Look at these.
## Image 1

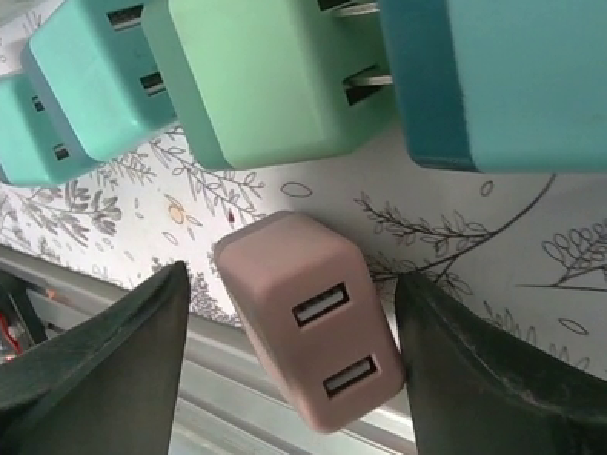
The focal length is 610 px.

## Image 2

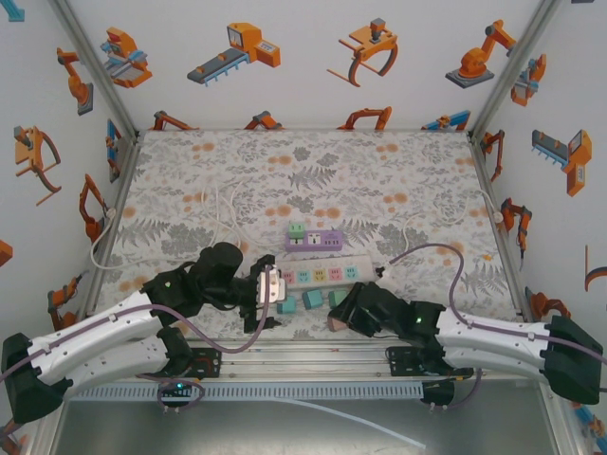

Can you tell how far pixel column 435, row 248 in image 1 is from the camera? approx. 5.5 inches
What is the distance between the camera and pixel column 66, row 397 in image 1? approx. 2.9 inches
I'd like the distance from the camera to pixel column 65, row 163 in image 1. approx. 8.3 inches
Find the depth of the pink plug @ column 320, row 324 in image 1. approx. 5.1 inches
